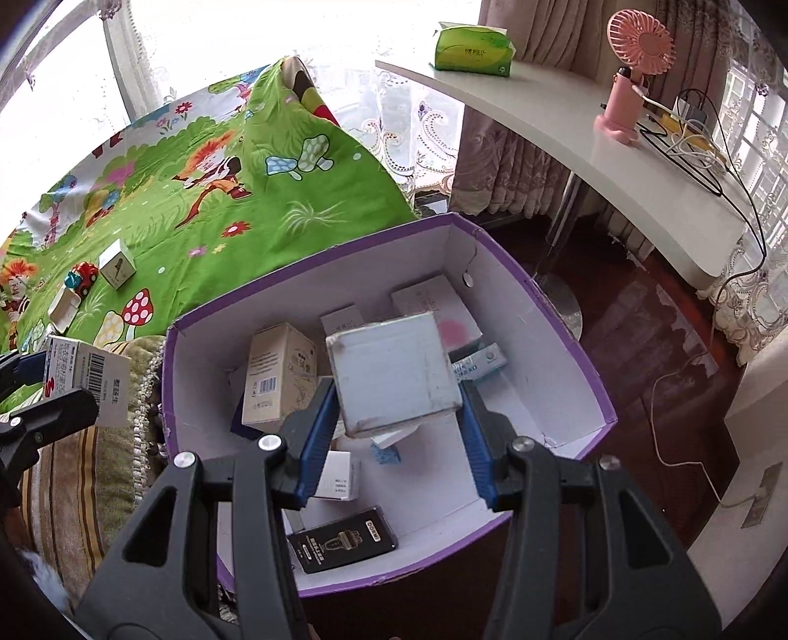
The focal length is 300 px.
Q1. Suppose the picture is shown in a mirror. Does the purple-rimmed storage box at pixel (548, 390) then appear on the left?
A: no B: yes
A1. B

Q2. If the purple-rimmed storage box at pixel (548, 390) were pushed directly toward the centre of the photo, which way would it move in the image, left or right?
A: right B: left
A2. B

